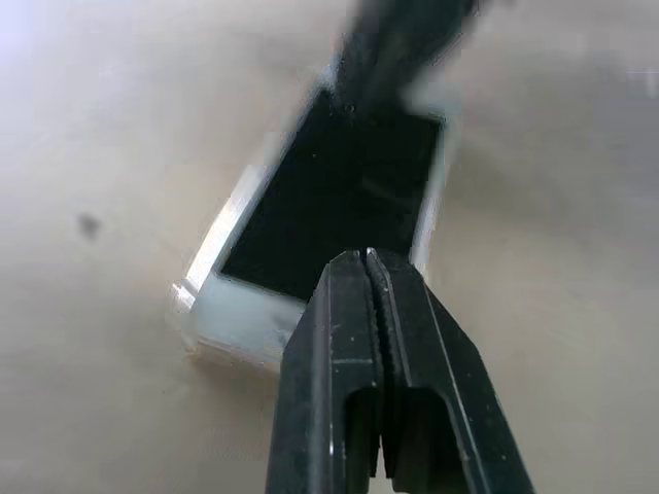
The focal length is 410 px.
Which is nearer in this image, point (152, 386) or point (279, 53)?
point (152, 386)

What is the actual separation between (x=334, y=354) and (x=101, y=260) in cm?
8.7

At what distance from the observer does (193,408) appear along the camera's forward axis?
0.10 m

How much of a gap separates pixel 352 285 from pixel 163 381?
0.06 metres

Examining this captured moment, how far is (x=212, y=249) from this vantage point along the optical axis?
114 millimetres

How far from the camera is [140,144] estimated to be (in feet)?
0.46

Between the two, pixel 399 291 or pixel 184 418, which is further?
pixel 184 418

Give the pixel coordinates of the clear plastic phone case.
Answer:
(186, 298)

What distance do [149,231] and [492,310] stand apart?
104 mm

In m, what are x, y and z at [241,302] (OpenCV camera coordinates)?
(-0.023, 0.014, 0.105)

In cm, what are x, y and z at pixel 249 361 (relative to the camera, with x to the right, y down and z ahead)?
(-2.0, 2.8, 10.0)

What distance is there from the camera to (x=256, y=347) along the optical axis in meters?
0.10

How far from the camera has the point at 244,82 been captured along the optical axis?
0.16 m

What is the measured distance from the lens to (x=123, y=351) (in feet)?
0.34

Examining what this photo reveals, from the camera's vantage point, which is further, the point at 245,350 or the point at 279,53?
the point at 279,53

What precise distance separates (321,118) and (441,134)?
4.3 cm

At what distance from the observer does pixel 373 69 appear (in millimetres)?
115

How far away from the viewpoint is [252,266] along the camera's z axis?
11.1 cm
